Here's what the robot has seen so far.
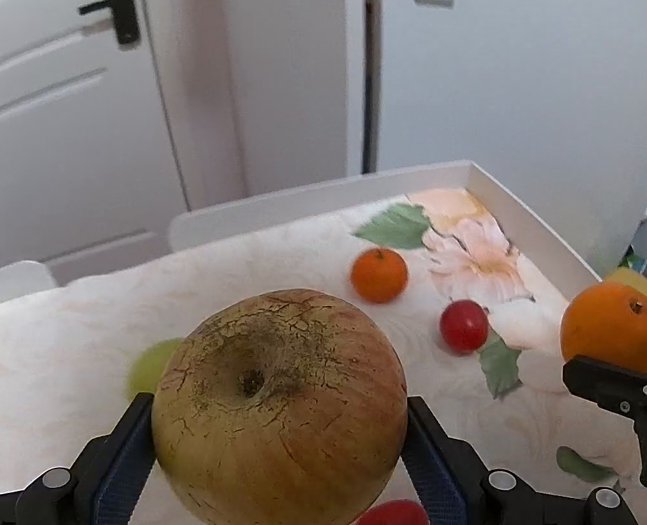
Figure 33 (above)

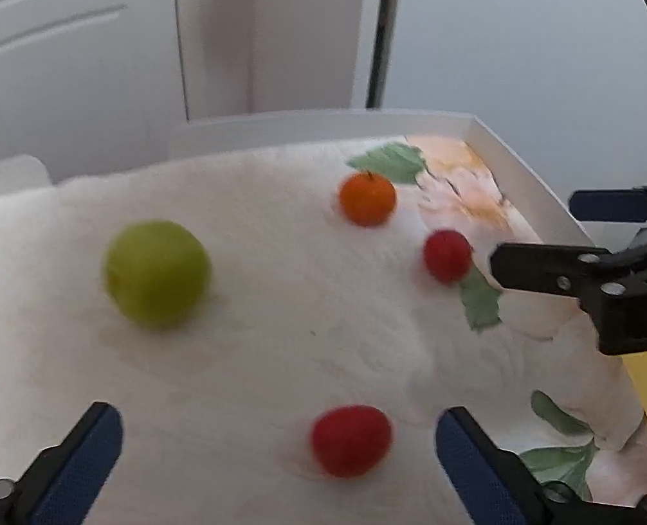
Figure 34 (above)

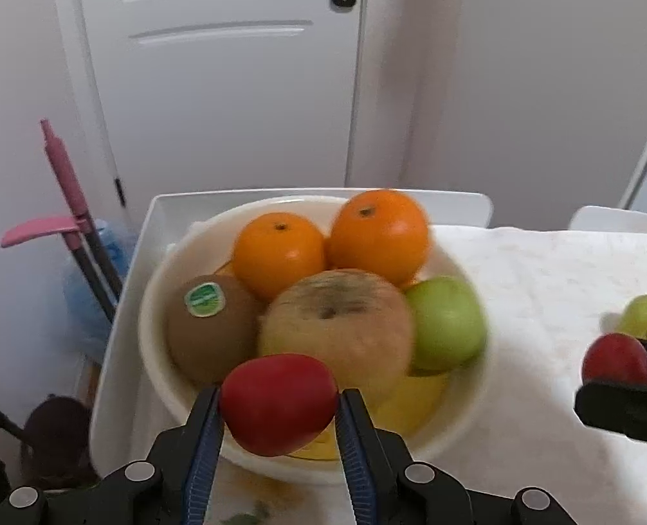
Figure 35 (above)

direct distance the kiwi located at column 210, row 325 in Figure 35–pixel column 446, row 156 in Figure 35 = 927 millimeters.
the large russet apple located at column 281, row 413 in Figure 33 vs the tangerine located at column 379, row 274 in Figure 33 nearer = The large russet apple.
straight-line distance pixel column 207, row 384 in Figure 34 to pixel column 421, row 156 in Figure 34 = 255 millimeters.
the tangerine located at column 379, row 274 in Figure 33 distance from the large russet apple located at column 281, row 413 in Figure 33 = 181 millimeters.
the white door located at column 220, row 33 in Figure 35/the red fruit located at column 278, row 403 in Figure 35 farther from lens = The white door.
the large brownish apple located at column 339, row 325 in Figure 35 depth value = 159 millimeters.
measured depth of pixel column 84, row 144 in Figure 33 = 945 millimeters.
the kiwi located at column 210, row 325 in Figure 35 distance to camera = 185 millimeters.
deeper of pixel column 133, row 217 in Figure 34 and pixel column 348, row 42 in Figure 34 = Pixel column 348, row 42 in Figure 34.
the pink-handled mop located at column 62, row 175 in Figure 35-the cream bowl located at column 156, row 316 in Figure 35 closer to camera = The cream bowl.
